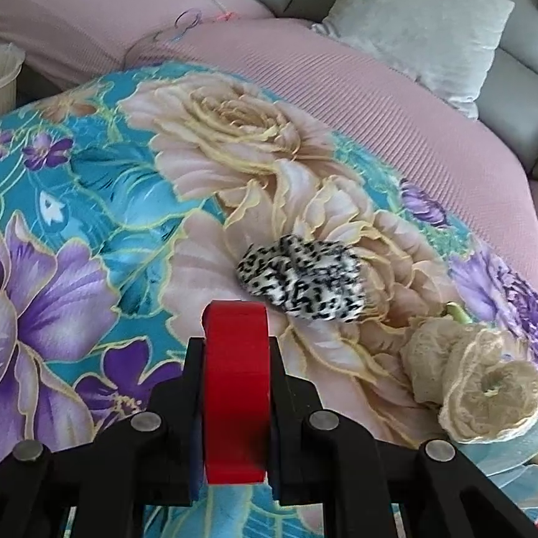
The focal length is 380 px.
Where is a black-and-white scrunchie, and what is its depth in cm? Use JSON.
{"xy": [310, 279], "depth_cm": 22.9}
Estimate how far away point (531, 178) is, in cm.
74.7
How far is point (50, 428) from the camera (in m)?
0.16
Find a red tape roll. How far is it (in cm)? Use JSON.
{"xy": [237, 355], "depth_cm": 8.6}
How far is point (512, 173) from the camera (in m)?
0.58
